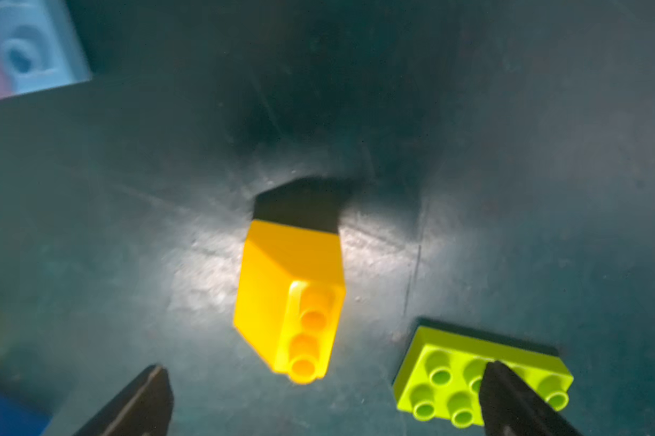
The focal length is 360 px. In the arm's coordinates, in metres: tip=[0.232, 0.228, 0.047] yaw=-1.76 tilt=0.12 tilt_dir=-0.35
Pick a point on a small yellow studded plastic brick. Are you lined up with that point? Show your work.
Small yellow studded plastic brick: at (291, 302)
Spot straight below the gripper: (316, 368)
Offset right in the picture ≈ -0.007 m
Offset up in the picture ≈ 0.019 m
Picture right, in the arm's axes = (cos(yaw), sin(yaw)) = (cos(-1.76), sin(-1.76)) = (-0.188, -0.982)
Picture up, in the arm's axes = (-sin(yaw), cos(yaw)) = (0.982, -0.188)
Move = offset right × picture right + offset up × picture up = -0.007 × (-0.188, -0.982) + 0.019 × (0.982, -0.188) = (0.020, 0.003) m
New position = tip + move = (0.232, 0.228) + (0.020, 0.003) = (0.252, 0.231) m
Distance to move = √(0.020² + 0.003²) = 0.02022 m
Lined up (within 0.02 m)? 0.02022 ≥ 0.02, so no
